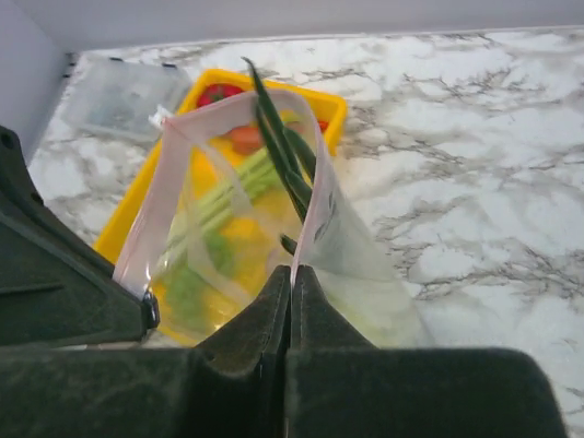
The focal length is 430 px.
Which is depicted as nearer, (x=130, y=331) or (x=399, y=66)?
(x=130, y=331)

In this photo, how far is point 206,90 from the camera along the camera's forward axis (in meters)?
0.649

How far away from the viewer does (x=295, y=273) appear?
0.136 m

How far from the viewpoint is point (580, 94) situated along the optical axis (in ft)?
1.818

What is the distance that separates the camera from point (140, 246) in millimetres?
176

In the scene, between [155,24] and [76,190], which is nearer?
[76,190]

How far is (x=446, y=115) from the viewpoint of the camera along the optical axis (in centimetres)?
59.7

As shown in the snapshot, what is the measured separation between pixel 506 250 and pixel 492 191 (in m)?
0.080

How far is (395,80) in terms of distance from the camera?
644 mm

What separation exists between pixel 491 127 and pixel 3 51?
84.1 cm

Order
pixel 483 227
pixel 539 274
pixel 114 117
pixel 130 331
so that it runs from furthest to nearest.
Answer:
pixel 114 117
pixel 483 227
pixel 539 274
pixel 130 331

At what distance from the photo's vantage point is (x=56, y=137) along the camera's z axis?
2.614ft

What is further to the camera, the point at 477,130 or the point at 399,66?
the point at 399,66

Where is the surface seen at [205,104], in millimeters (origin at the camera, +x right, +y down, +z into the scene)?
(-127, -169, 638)

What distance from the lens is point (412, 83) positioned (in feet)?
2.079

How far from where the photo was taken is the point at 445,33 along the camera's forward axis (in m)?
0.655

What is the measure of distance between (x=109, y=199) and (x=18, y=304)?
0.570 meters

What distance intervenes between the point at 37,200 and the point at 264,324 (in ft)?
0.512

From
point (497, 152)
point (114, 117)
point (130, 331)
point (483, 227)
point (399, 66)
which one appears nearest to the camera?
point (130, 331)

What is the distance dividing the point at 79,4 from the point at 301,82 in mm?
437

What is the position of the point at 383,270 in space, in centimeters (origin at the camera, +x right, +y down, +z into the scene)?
(11.3, 6.4, 52.8)

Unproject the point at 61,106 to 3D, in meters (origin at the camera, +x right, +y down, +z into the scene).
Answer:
(-0.435, -0.213, 0.829)

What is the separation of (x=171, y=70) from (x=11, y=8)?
0.346 m
